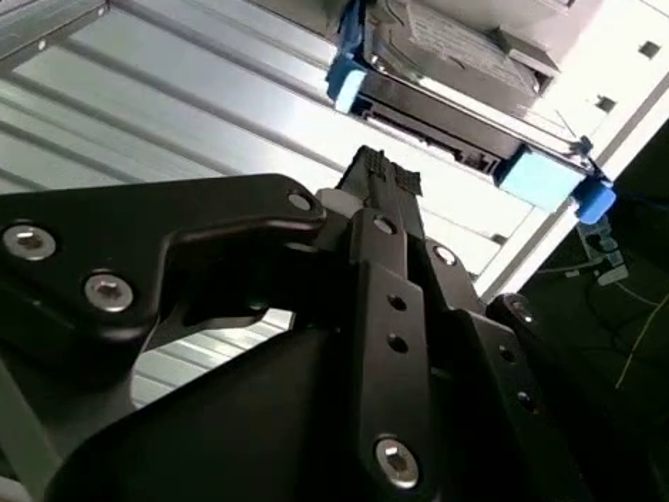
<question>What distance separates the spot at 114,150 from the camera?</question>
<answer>394 mm</answer>
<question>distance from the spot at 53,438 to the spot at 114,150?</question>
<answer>364 mm</answer>
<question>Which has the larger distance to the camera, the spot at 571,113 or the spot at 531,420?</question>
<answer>The spot at 571,113</answer>
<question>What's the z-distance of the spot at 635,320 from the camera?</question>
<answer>1490 mm</answer>
